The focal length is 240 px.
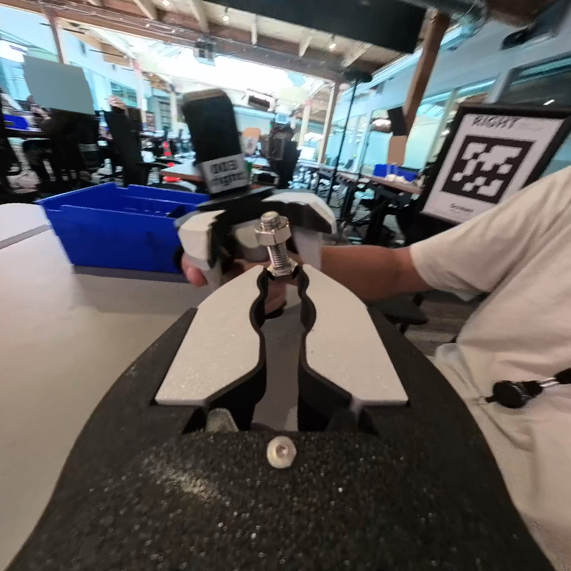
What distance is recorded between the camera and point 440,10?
2.716 metres

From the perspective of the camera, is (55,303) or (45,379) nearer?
(45,379)

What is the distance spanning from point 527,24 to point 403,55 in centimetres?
195.9

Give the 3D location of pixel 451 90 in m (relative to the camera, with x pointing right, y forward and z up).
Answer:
(2.906, 4.199, 3.417)

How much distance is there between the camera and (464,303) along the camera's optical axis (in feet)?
7.122

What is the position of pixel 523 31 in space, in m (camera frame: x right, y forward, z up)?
(3.051, 3.066, 3.248)

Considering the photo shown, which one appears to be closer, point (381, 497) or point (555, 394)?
point (381, 497)

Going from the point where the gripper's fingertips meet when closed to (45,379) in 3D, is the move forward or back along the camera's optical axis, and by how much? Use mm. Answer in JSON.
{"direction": "forward", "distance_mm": 80}

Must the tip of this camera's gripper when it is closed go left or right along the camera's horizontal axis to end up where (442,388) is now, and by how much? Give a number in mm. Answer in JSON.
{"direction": "right", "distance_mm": 44}

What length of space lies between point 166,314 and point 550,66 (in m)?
5.199

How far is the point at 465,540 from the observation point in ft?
0.127

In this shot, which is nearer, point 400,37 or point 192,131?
point 192,131

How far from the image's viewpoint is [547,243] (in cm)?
30.9

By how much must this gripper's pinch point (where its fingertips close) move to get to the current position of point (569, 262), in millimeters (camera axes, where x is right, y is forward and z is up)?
(344, 145, 19)

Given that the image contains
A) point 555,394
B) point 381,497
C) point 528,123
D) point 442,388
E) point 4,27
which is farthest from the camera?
point 4,27

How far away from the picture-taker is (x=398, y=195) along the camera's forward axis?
2.085 metres

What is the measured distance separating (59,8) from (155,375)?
8.195 metres

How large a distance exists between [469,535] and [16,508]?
0.248m

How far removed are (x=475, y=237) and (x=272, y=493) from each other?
1.467 feet

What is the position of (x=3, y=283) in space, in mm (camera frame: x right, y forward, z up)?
(-390, 331, 3)

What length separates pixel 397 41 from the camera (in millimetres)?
3201

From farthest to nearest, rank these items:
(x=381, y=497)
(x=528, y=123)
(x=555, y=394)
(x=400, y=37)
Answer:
(x=400, y=37) > (x=528, y=123) > (x=555, y=394) > (x=381, y=497)

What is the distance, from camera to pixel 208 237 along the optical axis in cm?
12.3

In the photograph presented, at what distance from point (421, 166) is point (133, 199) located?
545.1 centimetres

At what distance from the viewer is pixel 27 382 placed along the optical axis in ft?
0.719

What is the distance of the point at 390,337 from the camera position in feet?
0.266

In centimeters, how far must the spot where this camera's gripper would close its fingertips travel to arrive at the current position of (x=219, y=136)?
14.5
